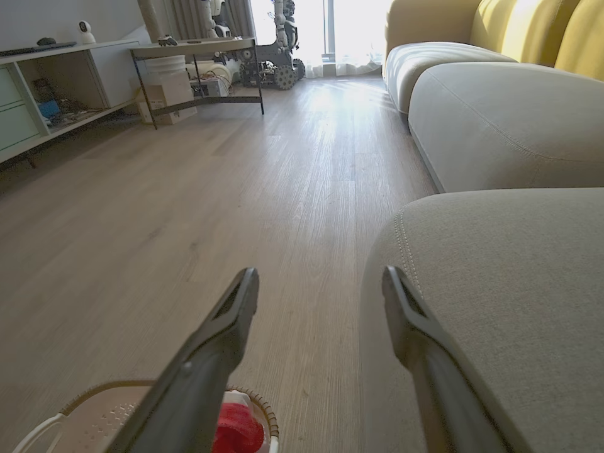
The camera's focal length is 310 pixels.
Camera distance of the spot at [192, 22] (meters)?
Approximately 3.000 meters.
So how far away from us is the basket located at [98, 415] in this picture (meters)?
Approximately 0.428 meters.
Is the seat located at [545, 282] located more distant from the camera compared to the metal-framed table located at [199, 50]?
No.
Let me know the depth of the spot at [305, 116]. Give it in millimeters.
Approximately 2168 millimeters.
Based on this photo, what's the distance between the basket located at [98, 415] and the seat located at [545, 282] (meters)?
Approximately 0.553 meters.
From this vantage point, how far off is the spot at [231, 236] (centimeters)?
Approximately 101.2 centimeters.
